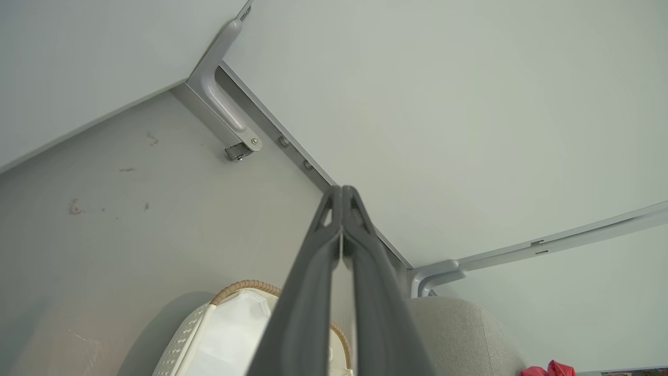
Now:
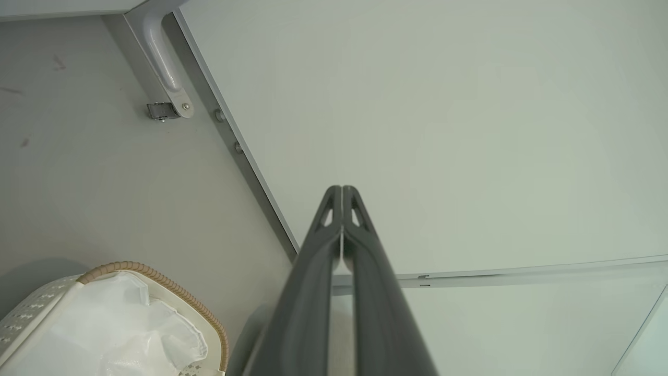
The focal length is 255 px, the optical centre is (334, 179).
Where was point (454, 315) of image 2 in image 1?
[591, 279]
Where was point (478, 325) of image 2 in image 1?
[626, 284]
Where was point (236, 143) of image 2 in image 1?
[304, 161]
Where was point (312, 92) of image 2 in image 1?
[356, 87]
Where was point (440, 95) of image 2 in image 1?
[493, 37]
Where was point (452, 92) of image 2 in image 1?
[506, 28]
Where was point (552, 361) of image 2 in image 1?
out of view
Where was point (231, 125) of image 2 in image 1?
[295, 144]
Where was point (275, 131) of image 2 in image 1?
[334, 137]
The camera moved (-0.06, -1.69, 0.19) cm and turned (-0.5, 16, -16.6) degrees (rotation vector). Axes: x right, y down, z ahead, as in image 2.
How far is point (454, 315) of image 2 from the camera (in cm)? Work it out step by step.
Match in image 1: (591, 279)
Lens distortion: too large to triangulate
Depth ≈ 92.0 cm
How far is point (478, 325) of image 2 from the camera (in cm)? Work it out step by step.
Match in image 1: (626, 284)
Lens distortion: too large to triangulate
Depth ≈ 92.1 cm
